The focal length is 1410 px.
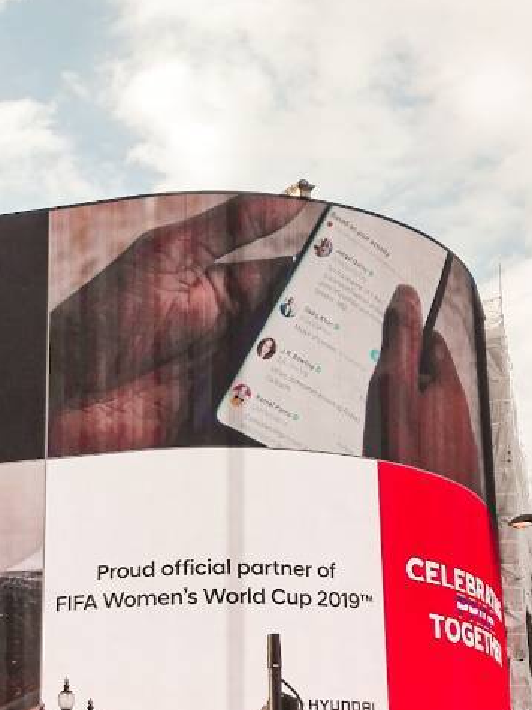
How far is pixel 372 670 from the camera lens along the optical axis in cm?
4416

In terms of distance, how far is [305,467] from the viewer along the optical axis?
45922mm

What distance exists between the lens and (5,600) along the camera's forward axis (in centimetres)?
4484

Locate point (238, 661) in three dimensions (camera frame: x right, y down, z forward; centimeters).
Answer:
(-84, 955, 4318)

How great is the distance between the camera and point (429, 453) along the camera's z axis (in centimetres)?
4914

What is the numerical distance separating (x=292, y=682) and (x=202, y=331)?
39.4 feet

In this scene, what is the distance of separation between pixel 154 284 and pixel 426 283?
1054 cm

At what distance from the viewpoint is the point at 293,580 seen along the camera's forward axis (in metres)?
44.3

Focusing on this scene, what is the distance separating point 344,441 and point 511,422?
2284 cm

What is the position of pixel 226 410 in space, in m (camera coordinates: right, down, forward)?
(-1.30, 1.82, 46.07)

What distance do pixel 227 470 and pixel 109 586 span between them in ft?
17.5

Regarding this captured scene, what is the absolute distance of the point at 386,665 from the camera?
146ft

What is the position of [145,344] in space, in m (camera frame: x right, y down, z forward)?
(-4.02, -0.33, 47.17)

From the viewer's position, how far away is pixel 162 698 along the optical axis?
140 feet

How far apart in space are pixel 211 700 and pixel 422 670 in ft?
23.9

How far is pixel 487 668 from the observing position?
4890 cm

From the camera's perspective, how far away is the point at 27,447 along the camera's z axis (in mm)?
46559

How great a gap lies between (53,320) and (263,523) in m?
10.4
